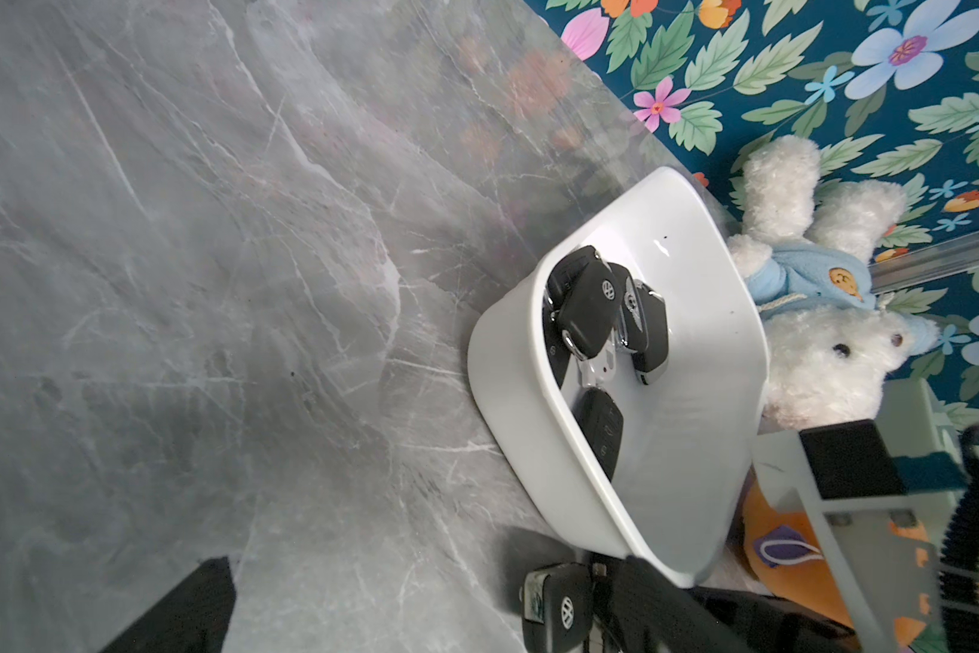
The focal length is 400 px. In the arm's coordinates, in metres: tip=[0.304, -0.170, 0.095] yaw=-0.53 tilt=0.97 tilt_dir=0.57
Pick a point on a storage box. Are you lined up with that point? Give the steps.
Storage box: at (505, 387)
Spot straight below the gripper: (318, 551)
Offset right in the image ≈ 0.071 m
Offset up in the image ≈ 0.065 m
Image right, in the arm's axes = (cos(yaw), sin(yaw)) = (cos(-0.53), sin(-0.53)) = (0.863, -0.506)
Image up, in the arm's axes = (-sin(yaw), cos(yaw)) = (0.506, 0.863)
Move = offset right × image right + offset up × image up = 0.071 × (0.863, -0.506) + 0.065 × (0.506, 0.863) = (0.094, 0.020) m
New position = tip + move = (0.304, -0.170) + (0.094, 0.020) = (0.398, -0.150) m
Length of the move = √(0.094² + 0.020²) = 0.096 m
Lined up (within 0.02 m)? 0.096 ≥ 0.02, so no
